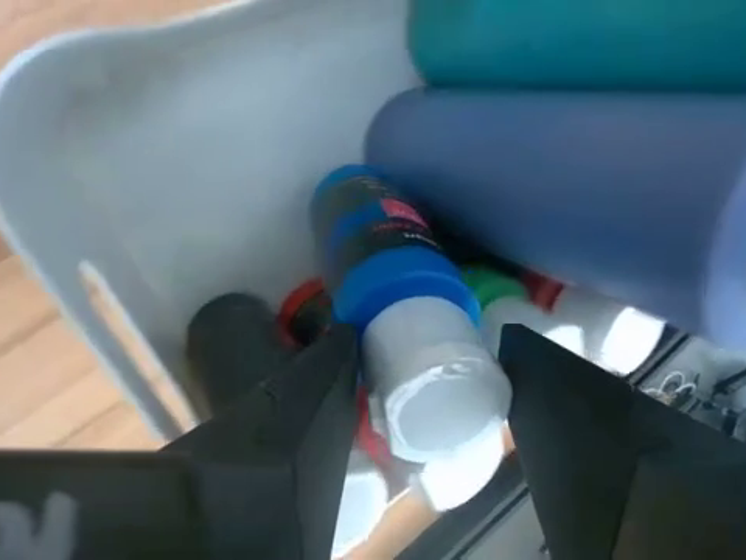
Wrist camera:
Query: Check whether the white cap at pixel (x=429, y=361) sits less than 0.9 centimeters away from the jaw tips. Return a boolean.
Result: false
